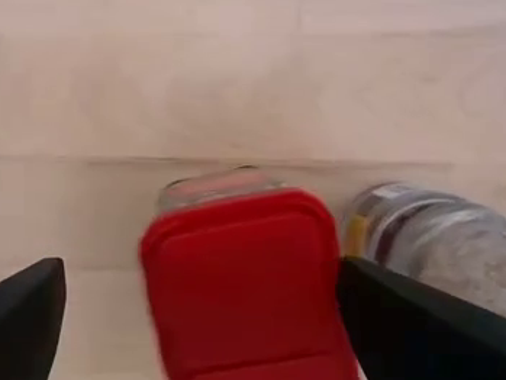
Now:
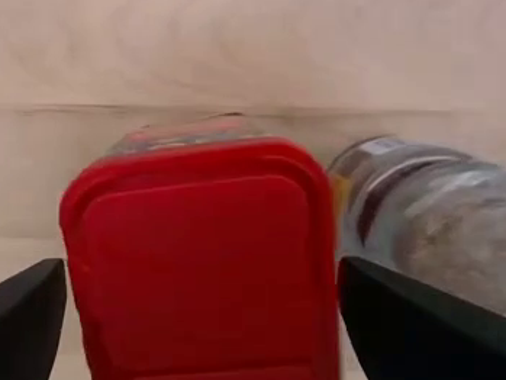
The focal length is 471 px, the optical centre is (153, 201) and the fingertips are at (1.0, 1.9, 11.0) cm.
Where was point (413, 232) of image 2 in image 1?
[423, 257]
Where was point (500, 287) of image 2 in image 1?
[492, 299]
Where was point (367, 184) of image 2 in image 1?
[382, 222]
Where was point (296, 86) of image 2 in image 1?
[319, 143]
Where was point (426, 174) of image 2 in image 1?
[430, 213]
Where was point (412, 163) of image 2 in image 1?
[417, 204]
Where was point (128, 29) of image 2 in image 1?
[176, 99]
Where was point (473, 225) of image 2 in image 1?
[468, 251]
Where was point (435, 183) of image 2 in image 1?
[437, 220]
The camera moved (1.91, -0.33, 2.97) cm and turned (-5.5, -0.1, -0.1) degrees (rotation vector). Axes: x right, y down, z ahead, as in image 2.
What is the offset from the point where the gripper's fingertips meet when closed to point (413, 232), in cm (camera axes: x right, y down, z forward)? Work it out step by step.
In image 1: (423, 257)
Lens distortion: small
Without the rotation = (423, 257) rotated by (5.5, 0.1, 0.1) degrees = (422, 212)
Shift in y = 212 - 232 = -20 px
Pixels from centre = 212 - 201 = 11 px
Depth = (focal length * move down - pixels from centre * move ahead) / shift = (471 * (-0.33) - 11 * 2.97) / (-20) = (-155.43 - 32.67) / (-20) = -188.1 / (-20) = 9.4 cm
Right of the camera = (x - centre x) * depth / focal length = (413 - 153) * 9.4 / 471 = 5.2 cm
Down from the camera = (y - centre y) * depth / focal length = (232 - 201) * 9.4 / 471 = 0.6 cm
Offset = (right, down, depth) - fingertips = (5.2, 0.6, 9.4) - (1.0, 1.9, 11.0) = (4.2, -1.3, -1.6) cm
Would the fingertips close on that exact spot? maybe
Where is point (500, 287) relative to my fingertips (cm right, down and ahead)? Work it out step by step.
In image 1: (492, 299)
Lens distortion: small
Without the rotation = (492, 299) rotated by (5.5, 0.1, 0.1) degrees = (488, 253)
Shift in y = 253 - 287 = -34 px
Pixels from centre = 253 - 201 = 52 px
Depth = (focal length * move down - pixels from centre * move ahead) / shift = (471 * (-0.33) - 52 * 2.97) / (-34) = (-155.43 - 154.44) / (-34) = -309.87 / (-34) = 9.1 cm
Right of the camera = (x - centre x) * depth / focal length = (500 - 153) * 9.1 / 471 = 6.7 cm
Down from the camera = (y - centre y) * depth / focal length = (287 - 201) * 9.1 / 471 = 1.7 cm
Offset = (right, down, depth) - fingertips = (6.7, 1.7, 9.1) - (1.0, 1.9, 11.0) = (5.7, -0.2, -1.9) cm
Would the fingertips close on that exact spot? no
